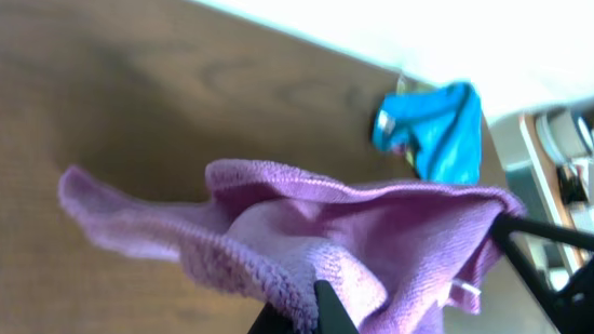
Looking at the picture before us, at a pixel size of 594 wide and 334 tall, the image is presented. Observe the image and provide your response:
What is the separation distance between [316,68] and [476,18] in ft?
1.081

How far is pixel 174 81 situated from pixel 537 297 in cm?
35.5

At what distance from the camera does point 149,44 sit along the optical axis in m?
0.359

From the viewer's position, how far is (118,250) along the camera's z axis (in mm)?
280

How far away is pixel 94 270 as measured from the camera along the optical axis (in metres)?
0.266

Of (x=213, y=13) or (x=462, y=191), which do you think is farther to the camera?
(x=213, y=13)

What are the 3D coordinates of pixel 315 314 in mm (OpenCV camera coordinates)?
(4, 30, 71)

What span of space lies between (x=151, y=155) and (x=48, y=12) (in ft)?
0.490

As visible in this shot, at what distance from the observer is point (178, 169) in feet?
1.102

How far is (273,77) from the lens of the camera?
459 mm

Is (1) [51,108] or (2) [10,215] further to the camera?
(1) [51,108]

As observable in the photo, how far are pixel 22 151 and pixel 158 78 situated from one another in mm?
137

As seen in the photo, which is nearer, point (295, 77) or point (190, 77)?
point (190, 77)

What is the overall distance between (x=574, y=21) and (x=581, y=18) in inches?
0.66

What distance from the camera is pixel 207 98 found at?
0.383 meters

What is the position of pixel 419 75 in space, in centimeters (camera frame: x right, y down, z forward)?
(26.5, -19.8, 75.7)

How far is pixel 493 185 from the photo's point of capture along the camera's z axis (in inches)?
31.65

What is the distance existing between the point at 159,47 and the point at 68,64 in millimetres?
89

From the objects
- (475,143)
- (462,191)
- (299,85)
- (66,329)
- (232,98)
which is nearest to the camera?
(462,191)

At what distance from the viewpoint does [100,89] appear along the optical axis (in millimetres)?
313

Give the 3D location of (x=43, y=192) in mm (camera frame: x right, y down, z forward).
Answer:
(-190, 19, 262)

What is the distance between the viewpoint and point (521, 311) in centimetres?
69.5

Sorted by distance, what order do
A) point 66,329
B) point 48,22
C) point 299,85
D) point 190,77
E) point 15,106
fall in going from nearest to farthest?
point 66,329, point 15,106, point 48,22, point 190,77, point 299,85
